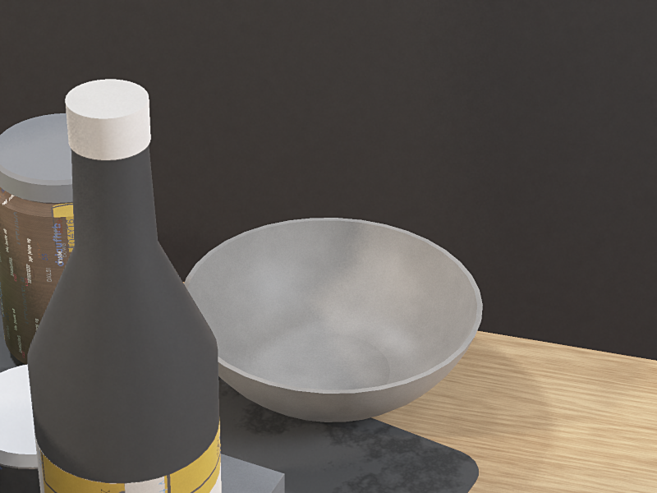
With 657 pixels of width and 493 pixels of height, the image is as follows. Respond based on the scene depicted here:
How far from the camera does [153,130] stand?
136.4 centimetres

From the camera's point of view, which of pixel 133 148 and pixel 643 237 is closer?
pixel 133 148

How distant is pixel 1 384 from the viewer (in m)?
0.744

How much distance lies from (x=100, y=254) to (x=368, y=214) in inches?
30.21

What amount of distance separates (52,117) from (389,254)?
8.55 inches

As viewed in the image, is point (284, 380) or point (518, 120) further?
point (518, 120)

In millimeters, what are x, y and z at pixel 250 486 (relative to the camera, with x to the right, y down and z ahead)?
(-38, 118, 789)

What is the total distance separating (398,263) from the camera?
38.04 inches

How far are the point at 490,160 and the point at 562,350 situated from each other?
14.29 inches

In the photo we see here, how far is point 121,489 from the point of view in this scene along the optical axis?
0.632 m

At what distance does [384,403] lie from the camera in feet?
2.791

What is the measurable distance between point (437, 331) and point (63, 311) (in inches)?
14.29

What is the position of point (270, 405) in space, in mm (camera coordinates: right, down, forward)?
(-31, 85, 860)

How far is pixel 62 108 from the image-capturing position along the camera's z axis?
1376 mm

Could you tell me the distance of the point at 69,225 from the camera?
2.837ft

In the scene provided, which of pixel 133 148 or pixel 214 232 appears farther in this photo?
pixel 214 232

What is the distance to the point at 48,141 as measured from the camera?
2.914ft
